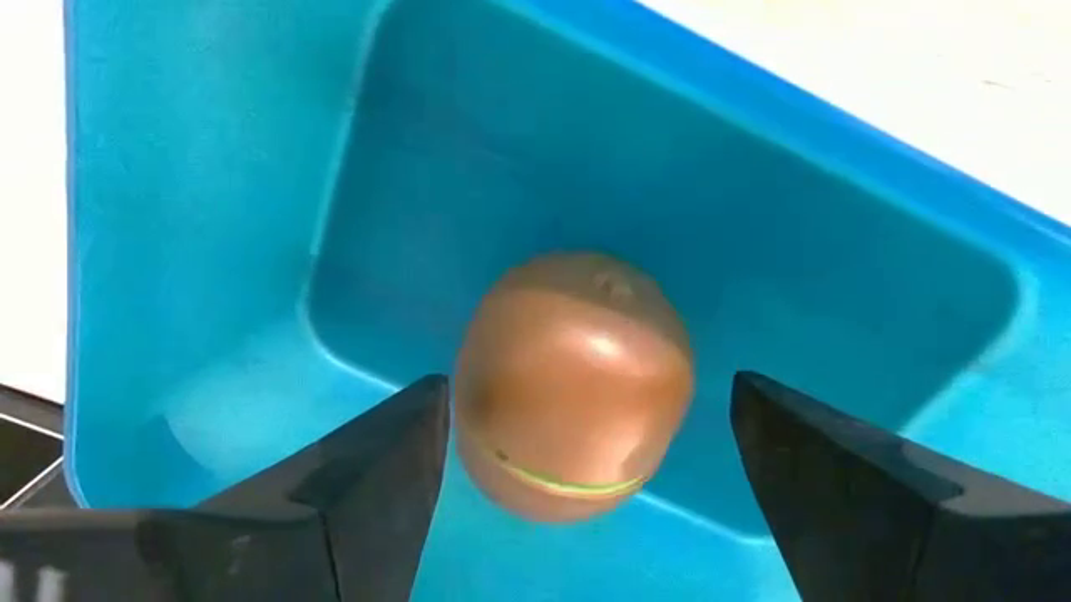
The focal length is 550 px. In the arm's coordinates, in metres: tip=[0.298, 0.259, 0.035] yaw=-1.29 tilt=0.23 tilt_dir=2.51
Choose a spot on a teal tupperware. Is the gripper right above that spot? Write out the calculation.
Teal tupperware: at (218, 199)
Going straight down, the gripper lands at: (613, 304)
Gap right in the picture ≈ -0.075 m
Gap up in the picture ≈ 0.036 m
Picture right, in the arm's axes = (cos(yaw), sin(yaw)) = (cos(-1.29), sin(-1.29)) = (0.277, -0.961)
Picture up, in the arm's axes = (-sin(yaw), cos(yaw)) = (0.961, 0.277)
Move = gap right * picture right + gap up * picture up = -0.075 * (0.277, -0.961) + 0.036 * (0.961, 0.277) = (0.014, 0.082) m
Goal = tip + move = (0.298, 0.259) + (0.014, 0.082) = (0.312, 0.341) m
Length of the move = sqrt(0.014^2 + 0.082^2) = 0.083 m
Lined up (within 0.02 m)? 0.083 >= 0.02, so no
